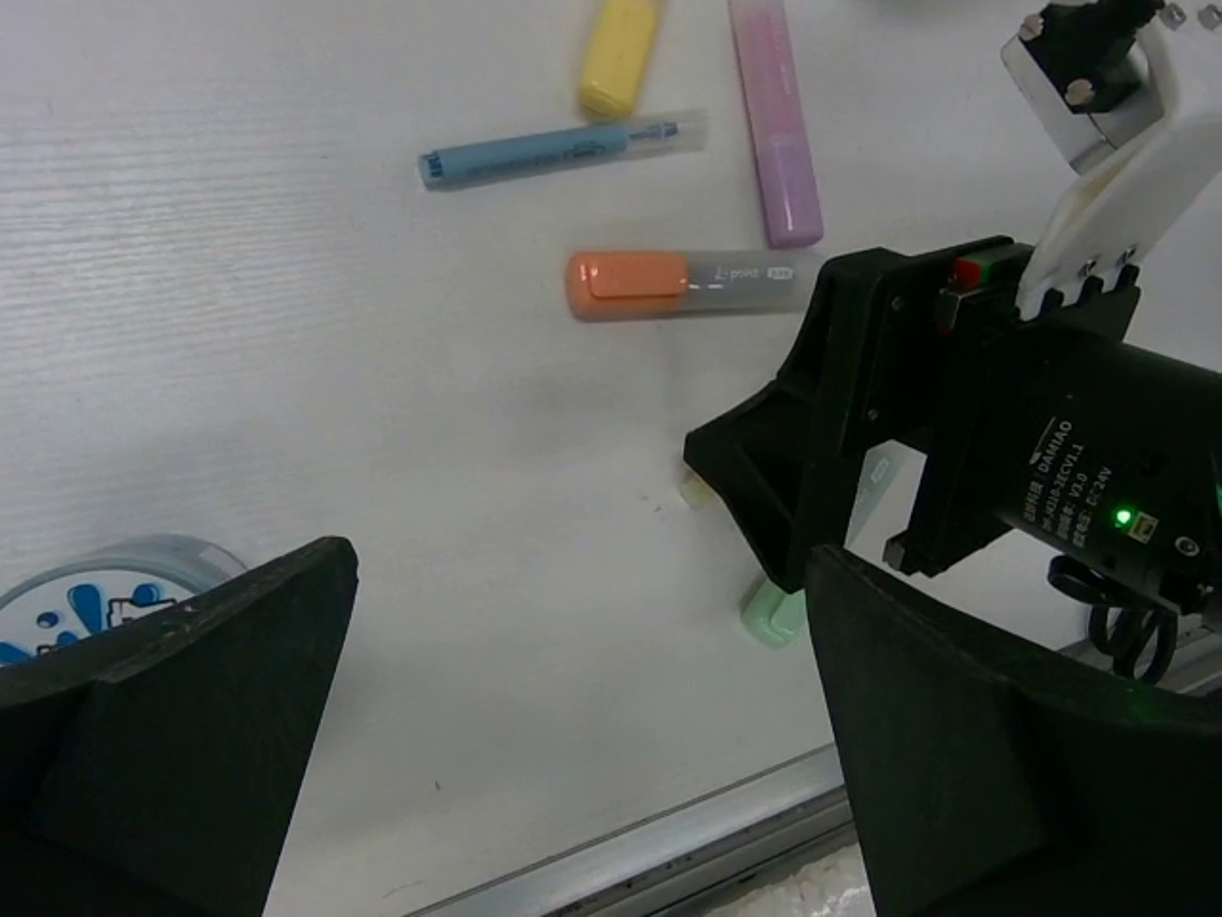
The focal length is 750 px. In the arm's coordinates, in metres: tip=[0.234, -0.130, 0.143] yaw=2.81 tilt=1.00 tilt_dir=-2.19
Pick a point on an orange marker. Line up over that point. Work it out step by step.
Orange marker: at (608, 285)
Going straight down, the gripper lands at: (444, 535)
Offset right in the image ≈ 0.055 m
Offset up in the image ≈ 0.092 m
Image right, in the arm's axes = (cos(yaw), sin(yaw)) = (cos(2.81), sin(2.81)) = (-0.946, 0.326)
Image up, in the arm's axes = (-sin(yaw), cos(yaw)) = (-0.326, -0.946)
Move = offset right × image right + offset up × image up = 0.055 × (-0.946, 0.326) + 0.092 × (-0.326, -0.946) = (-0.082, -0.069) m
Target = tip + move = (0.234, -0.130) + (-0.082, -0.069) = (0.152, -0.199) m
Distance to move = √((-0.082)² + (-0.069)²) = 0.107 m
Already lined up (within 0.02 m)? 0.107 ≥ 0.02, so no
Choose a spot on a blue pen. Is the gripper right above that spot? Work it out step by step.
Blue pen: at (659, 134)
Going straight down, the gripper lands at: (444, 535)
Offset right in the image ≈ 0.081 m
Offset up in the image ≈ 0.160 m
Image right, in the arm's axes = (cos(yaw), sin(yaw)) = (cos(2.81), sin(2.81)) = (-0.946, 0.326)
Image up, in the arm's axes = (-sin(yaw), cos(yaw)) = (-0.326, -0.946)
Move = offset right × image right + offset up × image up = 0.081 × (-0.946, 0.326) + 0.160 × (-0.326, -0.946) = (-0.129, -0.125) m
Target = tip + move = (0.234, -0.130) + (-0.129, -0.125) = (0.105, -0.255) m
Distance to move = √((-0.129)² + (-0.125)²) = 0.180 m
Lined up (within 0.02 m)? 0.180 ≥ 0.02, so no
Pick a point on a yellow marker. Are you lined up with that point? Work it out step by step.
Yellow marker: at (617, 56)
Going straight down, the gripper lands at: (444, 535)
Offset right in the image ≈ 0.057 m
Offset up in the image ≈ 0.179 m
Image right, in the arm's axes = (cos(yaw), sin(yaw)) = (cos(2.81), sin(2.81)) = (-0.946, 0.326)
Image up, in the arm's axes = (-sin(yaw), cos(yaw)) = (-0.326, -0.946)
Move = offset right × image right + offset up × image up = 0.057 × (-0.946, 0.326) + 0.179 × (-0.326, -0.946) = (-0.112, -0.151) m
Target = tip + move = (0.234, -0.130) + (-0.112, -0.151) = (0.122, -0.281) m
Distance to move = √((-0.112)² + (-0.151)²) = 0.188 m
Lined up (within 0.02 m)? 0.188 ≥ 0.02, so no
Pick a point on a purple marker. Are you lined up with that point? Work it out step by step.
Purple marker: at (760, 29)
Going straight down, the gripper lands at: (444, 535)
Offset right in the image ≈ 0.125 m
Offset up in the image ≈ 0.211 m
Image right, in the arm's axes = (cos(yaw), sin(yaw)) = (cos(2.81), sin(2.81)) = (-0.946, 0.326)
Image up, in the arm's axes = (-sin(yaw), cos(yaw)) = (-0.326, -0.946)
Move = offset right × image right + offset up × image up = 0.125 × (-0.946, 0.326) + 0.211 × (-0.326, -0.946) = (-0.187, -0.159) m
Target = tip + move = (0.234, -0.130) + (-0.187, -0.159) = (0.047, -0.289) m
Distance to move = √((-0.187)² + (-0.159)²) = 0.245 m
Lined up (within 0.02 m)? 0.245 ≥ 0.02, so no
